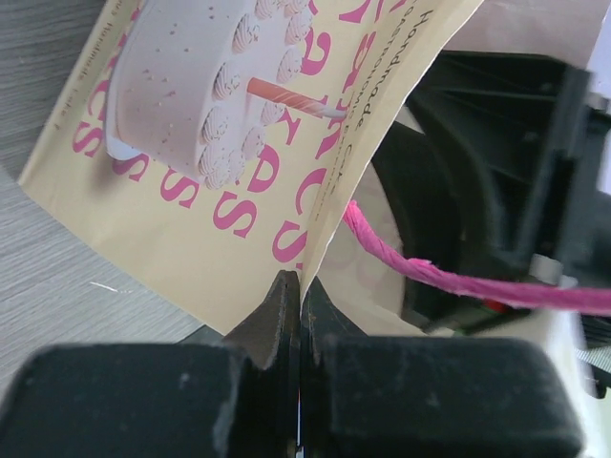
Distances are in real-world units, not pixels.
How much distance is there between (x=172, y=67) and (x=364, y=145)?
104 millimetres

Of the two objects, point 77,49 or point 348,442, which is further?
point 77,49

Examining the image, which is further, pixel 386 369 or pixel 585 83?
pixel 585 83

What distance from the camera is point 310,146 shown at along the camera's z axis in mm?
149

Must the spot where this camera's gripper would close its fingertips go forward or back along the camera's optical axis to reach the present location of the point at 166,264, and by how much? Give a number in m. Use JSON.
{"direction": "forward", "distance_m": 0.031}

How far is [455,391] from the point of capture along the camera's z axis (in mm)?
31

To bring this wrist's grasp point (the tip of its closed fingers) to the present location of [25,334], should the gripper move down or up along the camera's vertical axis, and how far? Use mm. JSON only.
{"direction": "down", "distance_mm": 59}

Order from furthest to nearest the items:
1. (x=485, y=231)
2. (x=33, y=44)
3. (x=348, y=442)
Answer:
(x=33, y=44)
(x=485, y=231)
(x=348, y=442)

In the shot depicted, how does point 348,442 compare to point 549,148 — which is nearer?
point 348,442

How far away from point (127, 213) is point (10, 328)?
0.16 metres

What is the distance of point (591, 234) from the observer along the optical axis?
0.14 metres

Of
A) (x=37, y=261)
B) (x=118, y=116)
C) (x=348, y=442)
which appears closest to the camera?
(x=348, y=442)

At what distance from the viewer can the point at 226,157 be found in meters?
0.16

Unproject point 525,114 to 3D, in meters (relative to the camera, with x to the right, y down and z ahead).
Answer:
(0.088, -0.047, 0.148)

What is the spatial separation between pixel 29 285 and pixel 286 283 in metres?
0.24

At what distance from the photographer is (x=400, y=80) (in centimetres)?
10.9

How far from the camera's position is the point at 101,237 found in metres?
0.20

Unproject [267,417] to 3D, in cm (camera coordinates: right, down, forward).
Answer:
(-0.6, 2.7, 5.5)

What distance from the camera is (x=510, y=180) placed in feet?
0.44

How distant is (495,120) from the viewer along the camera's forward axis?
152mm

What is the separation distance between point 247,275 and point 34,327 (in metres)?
0.23

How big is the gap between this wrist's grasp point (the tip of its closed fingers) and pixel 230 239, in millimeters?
37

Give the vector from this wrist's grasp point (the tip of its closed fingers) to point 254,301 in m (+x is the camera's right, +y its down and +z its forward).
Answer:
(-0.018, 0.010, 0.003)

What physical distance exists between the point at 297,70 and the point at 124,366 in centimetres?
14.6

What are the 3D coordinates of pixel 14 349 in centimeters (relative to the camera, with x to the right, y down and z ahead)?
(-21.8, 8.9, 27.7)

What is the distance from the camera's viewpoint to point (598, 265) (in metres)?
0.14

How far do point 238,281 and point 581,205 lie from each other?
0.13 metres
